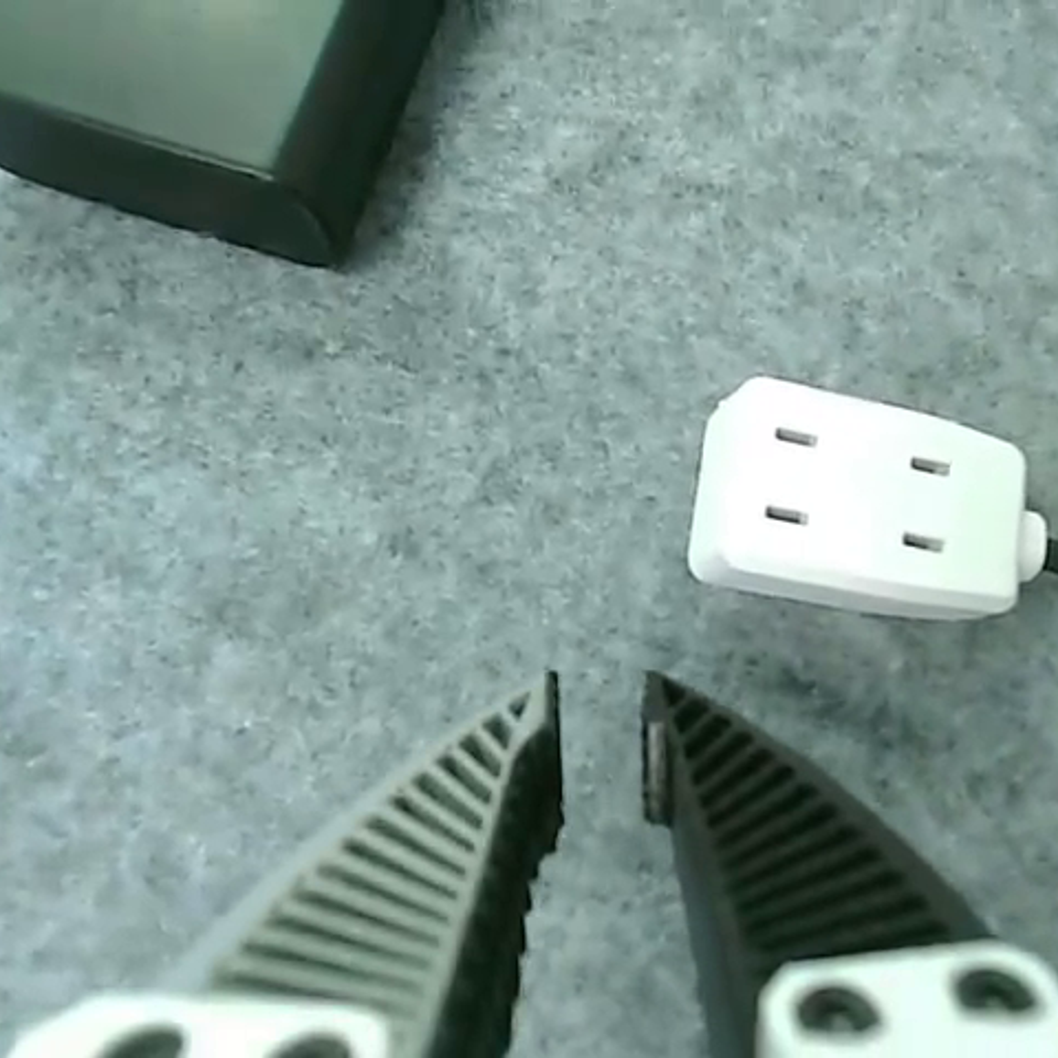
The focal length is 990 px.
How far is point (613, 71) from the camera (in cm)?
18.6
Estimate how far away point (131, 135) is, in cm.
15.0
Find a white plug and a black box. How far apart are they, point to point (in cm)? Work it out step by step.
White plug: at (840, 501), depth ≈ 14.7 cm
Black box: at (234, 120), depth ≈ 15.2 cm
Difference in the image plane ≈ 10.8 cm
Depth difference = 15.2 - 14.7 = 0.5 cm
Distance = √(difference in the image plane² + depth difference²) = √(10.8² + 0.5²) = 10.8 cm
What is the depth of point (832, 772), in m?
0.160
